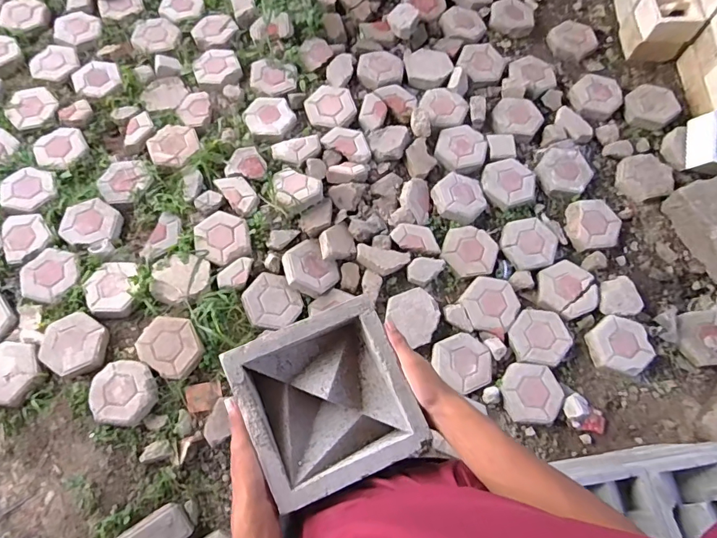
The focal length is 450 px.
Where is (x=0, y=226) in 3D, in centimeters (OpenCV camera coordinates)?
(-132.6, -15.5, 155.8)

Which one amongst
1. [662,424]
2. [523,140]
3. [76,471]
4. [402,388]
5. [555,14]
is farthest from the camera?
[555,14]

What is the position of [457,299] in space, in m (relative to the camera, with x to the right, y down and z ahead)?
(0.370, 0.123, 1.751)

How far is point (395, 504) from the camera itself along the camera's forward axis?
1.300ft

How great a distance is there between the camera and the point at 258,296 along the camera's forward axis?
1562 mm

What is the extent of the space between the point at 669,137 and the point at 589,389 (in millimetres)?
1145

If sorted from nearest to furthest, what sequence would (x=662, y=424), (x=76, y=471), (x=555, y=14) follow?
(x=76, y=471)
(x=662, y=424)
(x=555, y=14)

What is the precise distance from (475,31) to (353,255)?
49.67 inches

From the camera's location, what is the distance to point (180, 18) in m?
2.054

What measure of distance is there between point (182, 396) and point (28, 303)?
2.138ft

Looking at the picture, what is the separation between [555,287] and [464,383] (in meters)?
0.529

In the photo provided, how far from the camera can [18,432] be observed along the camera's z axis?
129.2cm

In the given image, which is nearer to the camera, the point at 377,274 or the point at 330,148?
the point at 377,274

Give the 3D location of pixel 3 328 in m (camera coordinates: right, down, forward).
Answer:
(-1.193, 0.199, 1.395)

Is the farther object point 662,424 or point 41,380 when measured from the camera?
point 662,424

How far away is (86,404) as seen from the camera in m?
1.344

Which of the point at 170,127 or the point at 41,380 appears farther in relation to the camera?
the point at 170,127

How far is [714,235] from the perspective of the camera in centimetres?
174.3

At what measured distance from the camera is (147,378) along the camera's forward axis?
1.360 metres

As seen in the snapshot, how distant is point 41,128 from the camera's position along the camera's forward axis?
5.740ft

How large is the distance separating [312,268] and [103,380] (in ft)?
2.569

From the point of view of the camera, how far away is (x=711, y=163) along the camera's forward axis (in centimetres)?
193.1

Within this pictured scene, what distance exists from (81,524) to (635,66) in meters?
2.831
